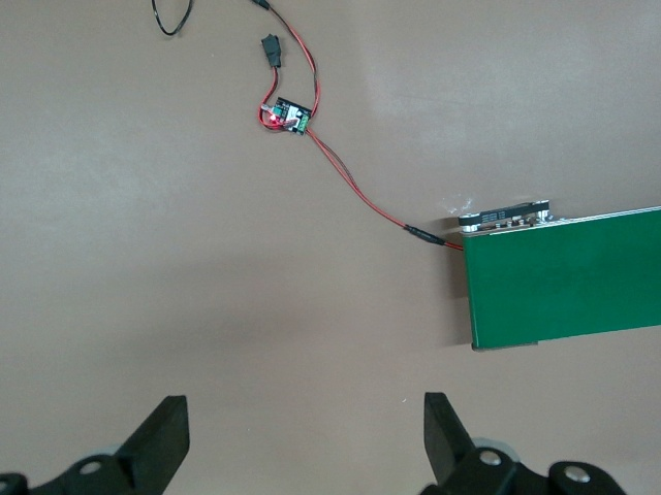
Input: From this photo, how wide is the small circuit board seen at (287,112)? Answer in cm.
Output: 3.5 centimeters
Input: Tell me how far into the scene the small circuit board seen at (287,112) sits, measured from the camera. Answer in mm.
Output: 528 millimeters
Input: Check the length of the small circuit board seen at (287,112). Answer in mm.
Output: 49 millimeters
